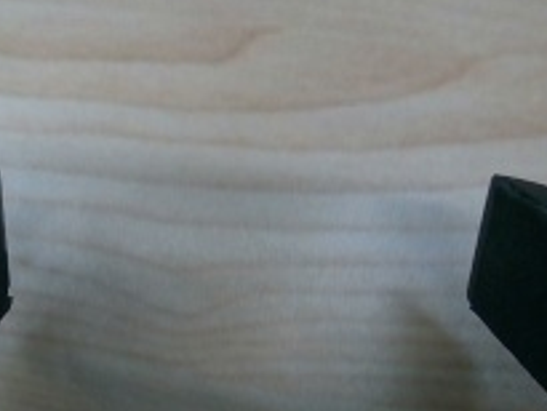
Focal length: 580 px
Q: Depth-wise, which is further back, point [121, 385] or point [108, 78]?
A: Point [108, 78].
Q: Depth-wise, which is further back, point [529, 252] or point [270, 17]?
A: Point [270, 17].
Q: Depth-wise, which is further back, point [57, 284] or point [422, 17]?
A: Point [422, 17].
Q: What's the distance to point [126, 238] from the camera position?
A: 11.3 cm.
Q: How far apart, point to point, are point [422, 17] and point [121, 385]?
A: 11.4 cm.
